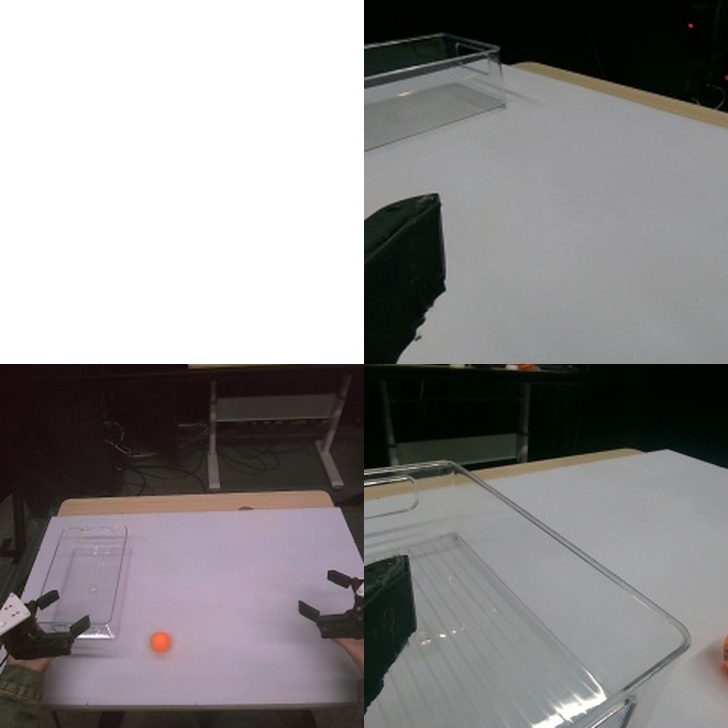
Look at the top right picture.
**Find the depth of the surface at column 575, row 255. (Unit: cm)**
26.1

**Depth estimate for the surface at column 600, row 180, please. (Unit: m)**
0.340

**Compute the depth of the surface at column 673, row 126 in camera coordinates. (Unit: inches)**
16.6

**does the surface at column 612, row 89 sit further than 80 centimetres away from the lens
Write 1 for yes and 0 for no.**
0

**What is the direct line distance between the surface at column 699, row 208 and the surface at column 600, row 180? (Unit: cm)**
9.1

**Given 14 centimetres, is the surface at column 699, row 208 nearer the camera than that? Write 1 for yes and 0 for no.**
0

